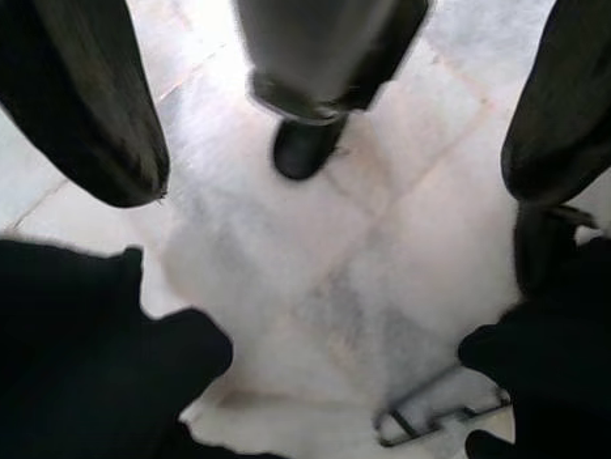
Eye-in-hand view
Is it the case that the spot at pixel (43, 71) is closer to the camera than the spot at pixel (483, 11)?
Yes.
Give me the direct distance from the spot at pixel (412, 321) to the spot at pixel (43, 71). Answer in mm. Leave out the unit.
575
From the spot at pixel (459, 178), how far is the spot at pixel (317, 332)? Answer in mm. Leave out the unit.
249
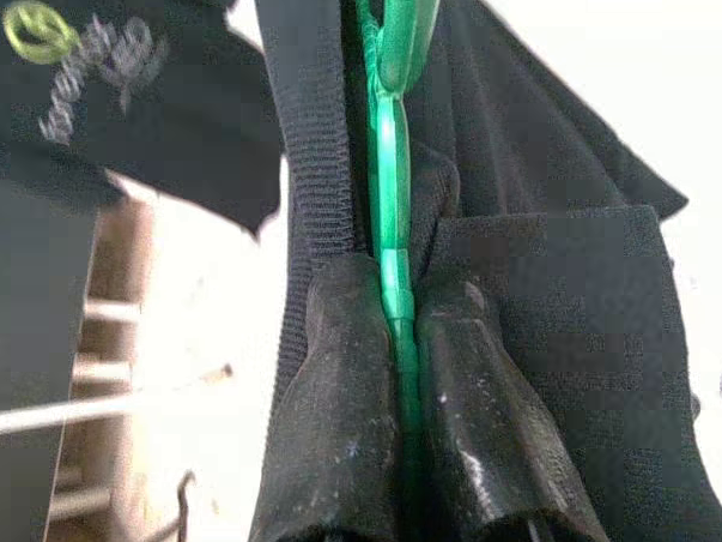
Give me the direct distance from the spot at pixel (618, 331) to the black shirt near (547, 324). Answer in mm. Leave out the unit.
15
From the spot at pixel (425, 184), how far is the spot at pixel (639, 417)? Answer in mm. Leave out the unit.
65
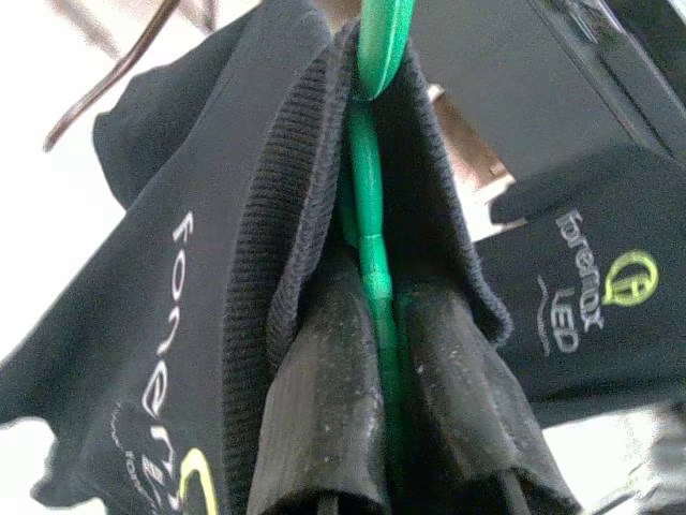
Give me the direct distance from the spot at pixel (656, 290) to the spot at pixel (102, 41). Answer in mm. Leave out the unit.
1125
From the spot at pixel (438, 450), how far is the spot at pixel (637, 406)? Answer in mm. Leave out the unit.
657
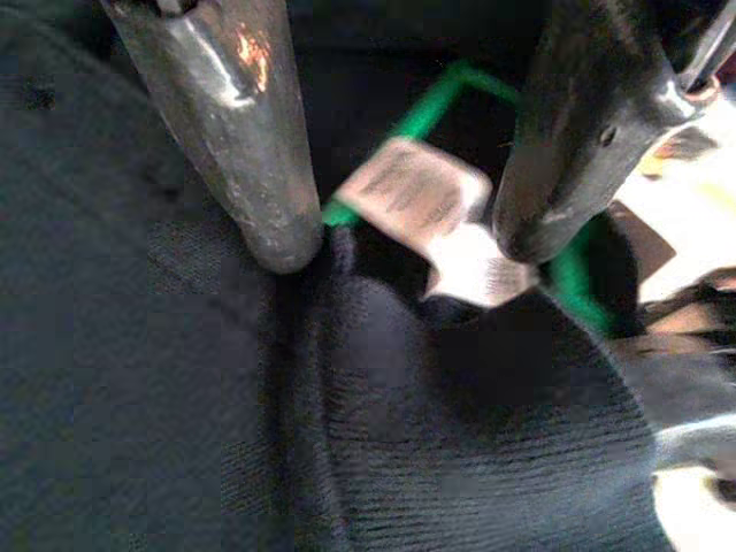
Give me the direct distance from the spot at pixel (143, 304) to the spot at pixel (637, 101). Answer in mm. Leave out the unit.
93
From the spot at pixel (530, 531), how far is the spot at pixel (171, 307)? Answer in mm. Leave out the unit.
77
